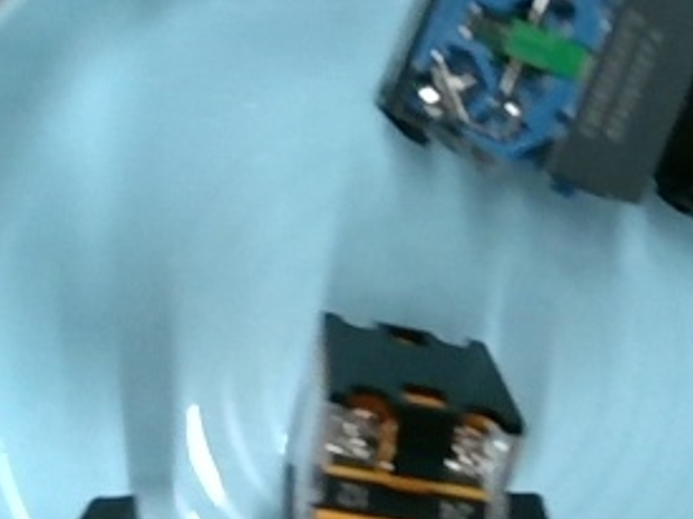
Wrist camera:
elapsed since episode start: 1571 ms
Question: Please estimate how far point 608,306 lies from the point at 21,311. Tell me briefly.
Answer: That's roughly 10.0 centimetres.

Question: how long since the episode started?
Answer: 1571 ms

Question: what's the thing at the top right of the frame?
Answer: blue and dark grey electrical component

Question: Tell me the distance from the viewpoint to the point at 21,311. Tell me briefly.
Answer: Close to 16.5 centimetres.

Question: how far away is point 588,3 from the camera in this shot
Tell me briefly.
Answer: I'd estimate 12.9 centimetres.

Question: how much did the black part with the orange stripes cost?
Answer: Can't tell its price from the photo.

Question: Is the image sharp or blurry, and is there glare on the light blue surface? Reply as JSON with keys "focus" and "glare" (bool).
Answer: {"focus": "blurry", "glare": true}

